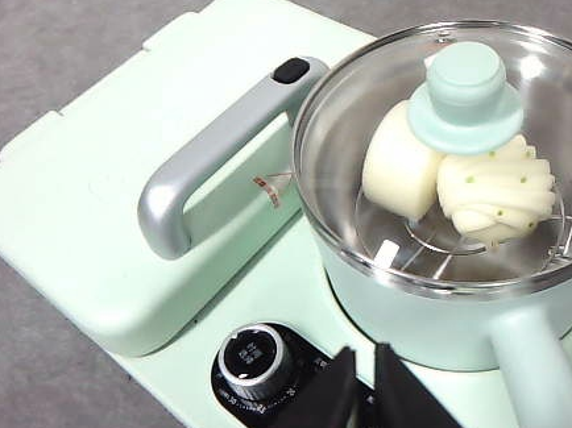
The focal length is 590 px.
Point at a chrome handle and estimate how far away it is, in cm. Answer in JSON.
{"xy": [215, 161], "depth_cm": 30.0}
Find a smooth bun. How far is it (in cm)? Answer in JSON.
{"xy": [398, 161], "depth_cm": 29.2}
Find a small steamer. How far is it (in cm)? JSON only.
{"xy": [537, 315], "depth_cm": 24.2}
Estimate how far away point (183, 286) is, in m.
0.310
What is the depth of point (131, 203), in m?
0.337
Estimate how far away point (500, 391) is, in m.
0.290
